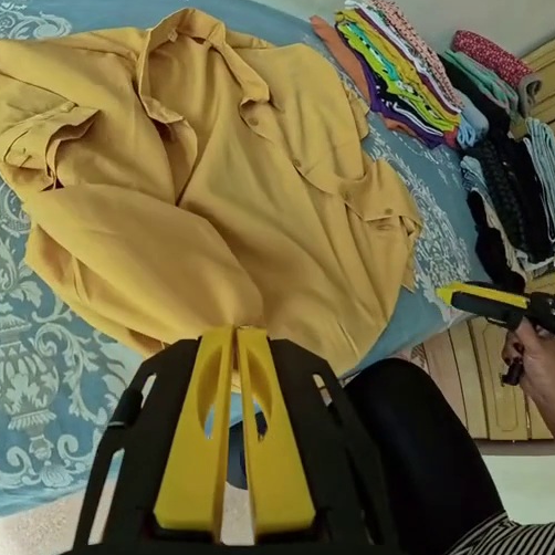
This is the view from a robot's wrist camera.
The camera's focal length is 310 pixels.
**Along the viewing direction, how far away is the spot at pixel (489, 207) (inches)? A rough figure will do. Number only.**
39

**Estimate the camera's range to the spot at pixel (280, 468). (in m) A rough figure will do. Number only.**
0.07

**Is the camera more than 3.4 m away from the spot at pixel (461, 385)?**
no

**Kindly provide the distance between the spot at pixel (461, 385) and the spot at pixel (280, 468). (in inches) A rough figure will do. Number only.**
80

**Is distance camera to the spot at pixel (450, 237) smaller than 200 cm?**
yes

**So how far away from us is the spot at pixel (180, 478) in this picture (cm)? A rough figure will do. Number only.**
6

